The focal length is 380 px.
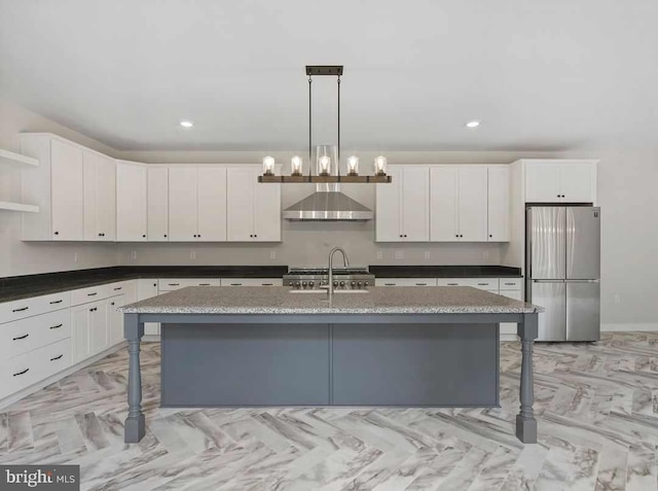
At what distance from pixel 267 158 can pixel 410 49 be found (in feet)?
4.39

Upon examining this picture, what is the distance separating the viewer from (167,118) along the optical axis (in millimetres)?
4129

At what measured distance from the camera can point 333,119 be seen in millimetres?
4148

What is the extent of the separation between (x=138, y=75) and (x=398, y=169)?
3361 mm

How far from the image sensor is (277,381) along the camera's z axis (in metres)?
2.92

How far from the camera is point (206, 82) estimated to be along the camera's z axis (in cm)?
322

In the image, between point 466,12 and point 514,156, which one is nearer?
point 466,12

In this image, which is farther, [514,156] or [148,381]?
[514,156]

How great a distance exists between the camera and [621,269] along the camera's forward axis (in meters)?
5.56

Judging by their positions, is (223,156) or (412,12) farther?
(223,156)

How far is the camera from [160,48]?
105 inches

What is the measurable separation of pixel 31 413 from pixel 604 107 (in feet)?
18.9

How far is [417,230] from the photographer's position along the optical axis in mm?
5328

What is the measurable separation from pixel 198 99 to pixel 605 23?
319 centimetres

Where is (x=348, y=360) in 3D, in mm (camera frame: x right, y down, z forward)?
(146, 882, 2900)

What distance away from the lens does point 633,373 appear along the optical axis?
3.77 metres

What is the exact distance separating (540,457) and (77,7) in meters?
3.81

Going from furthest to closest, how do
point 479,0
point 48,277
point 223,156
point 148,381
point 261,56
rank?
point 223,156 > point 48,277 > point 148,381 > point 261,56 > point 479,0

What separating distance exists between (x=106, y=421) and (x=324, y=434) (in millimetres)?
1584

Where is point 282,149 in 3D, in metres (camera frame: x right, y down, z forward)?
(-0.67, -1.38, 5.46)

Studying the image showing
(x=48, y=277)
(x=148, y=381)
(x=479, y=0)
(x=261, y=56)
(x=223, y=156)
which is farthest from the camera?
(x=223, y=156)

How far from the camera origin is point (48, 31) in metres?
2.45

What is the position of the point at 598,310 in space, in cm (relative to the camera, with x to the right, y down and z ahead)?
(345, 83, 484)
